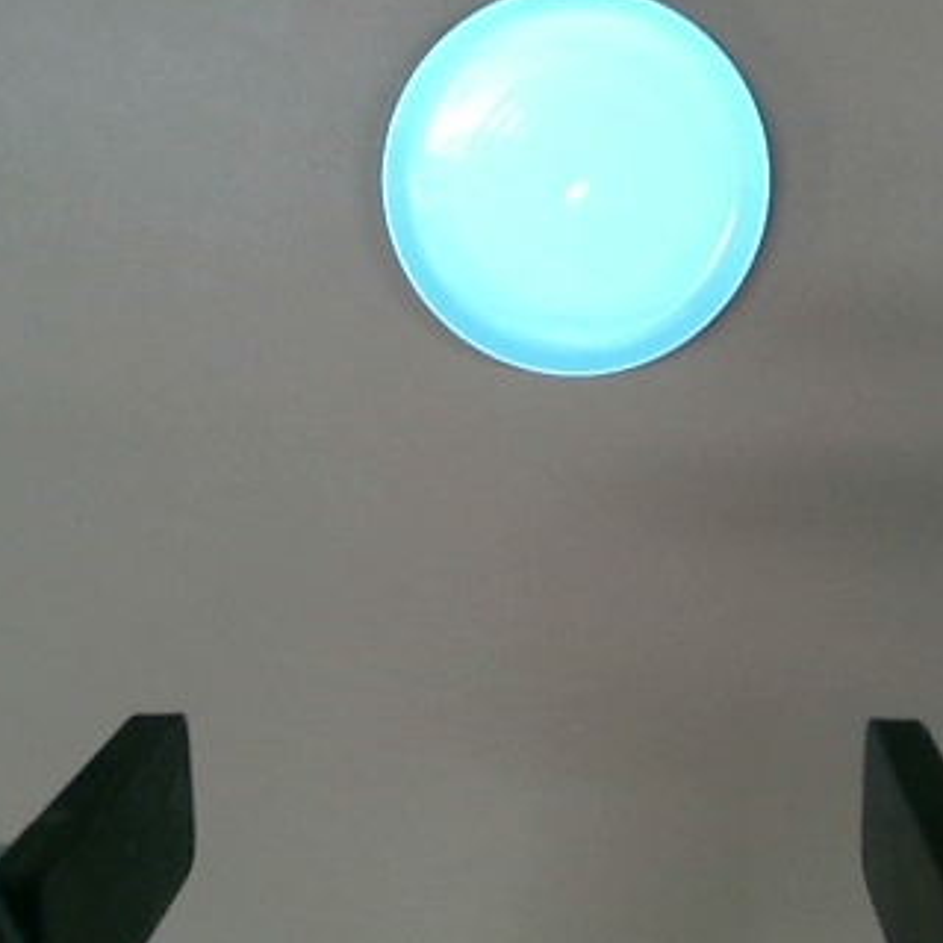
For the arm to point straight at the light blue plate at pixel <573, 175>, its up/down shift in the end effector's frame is 11 centimeters up.
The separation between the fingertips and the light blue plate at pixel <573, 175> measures 42 centimeters.
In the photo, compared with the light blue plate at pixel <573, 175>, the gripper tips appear lower.
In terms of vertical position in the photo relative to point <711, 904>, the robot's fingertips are further up.
